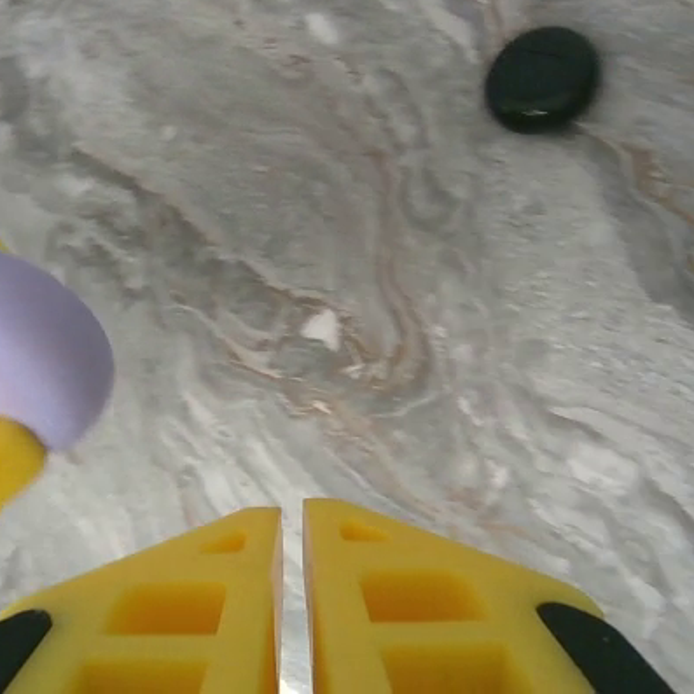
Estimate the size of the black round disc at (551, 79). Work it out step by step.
Actual size ≈ 4.6 cm
Endpoints: (486, 79), (598, 79)
Apparent size = 598 − 486 = 112 px
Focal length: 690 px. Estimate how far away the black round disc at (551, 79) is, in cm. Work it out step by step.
Distance = focal length × actual size / apparent size = 690 × 4.6 / 112 = 28.3 cm
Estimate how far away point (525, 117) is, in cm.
29.3
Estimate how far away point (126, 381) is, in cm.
38.1
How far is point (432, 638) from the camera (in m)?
0.058
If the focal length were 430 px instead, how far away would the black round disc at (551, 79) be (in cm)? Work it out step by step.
Distance = focal length × actual size / apparent size = 430 × 4.6 / 112 = 17.7 cm
